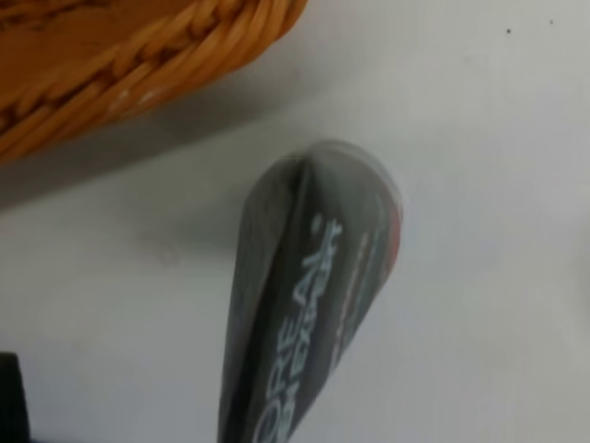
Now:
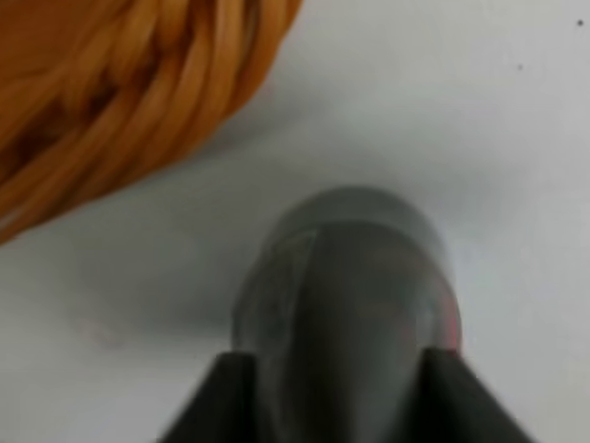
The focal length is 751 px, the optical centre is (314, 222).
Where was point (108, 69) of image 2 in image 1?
[217, 8]
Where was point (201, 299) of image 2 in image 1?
[238, 226]
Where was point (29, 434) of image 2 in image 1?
[101, 331]
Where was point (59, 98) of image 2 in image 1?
[190, 22]
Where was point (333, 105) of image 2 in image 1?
[340, 85]
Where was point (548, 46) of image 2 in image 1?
[488, 48]
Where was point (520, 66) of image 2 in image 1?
[469, 61]
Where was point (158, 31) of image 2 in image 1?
out of view
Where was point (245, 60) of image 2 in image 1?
[289, 7]
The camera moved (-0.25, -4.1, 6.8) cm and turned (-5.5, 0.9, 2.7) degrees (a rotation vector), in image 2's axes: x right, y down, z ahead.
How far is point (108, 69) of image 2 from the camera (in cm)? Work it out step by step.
In image 1: (217, 8)
Lens distortion: small
Without the rotation = (217, 8) rotated by (5.5, -0.9, -2.7) degrees = (190, -68)
Shift in y = -68 - 69 = -137 px
Pixels from centre = -68 - 222 = -290 px
Depth = (focal length · move down - pixels from centre · move ahead) / shift = (751 · (-4.1) - (-290) · 6.8) / (-137) = (-3079.1 - (-1972)) / (-137) = -1107.1 / (-137) = 8.1 cm
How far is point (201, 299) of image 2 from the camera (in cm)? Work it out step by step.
In image 1: (238, 226)
Lens distortion: small
Without the rotation = (238, 226) rotated by (5.5, -0.9, -2.7) degrees = (224, 158)
Shift in y = 158 - 299 = -141 px
Pixels from centre = 158 - 222 = -64 px
Depth = (focal length · move down - pixels from centre · move ahead) / shift = (751 · (-4.1) - (-64) · 6.8) / (-141) = (-3079.1 - (-435.2)) / (-141) = -2643.9 / (-141) = 18.8 cm
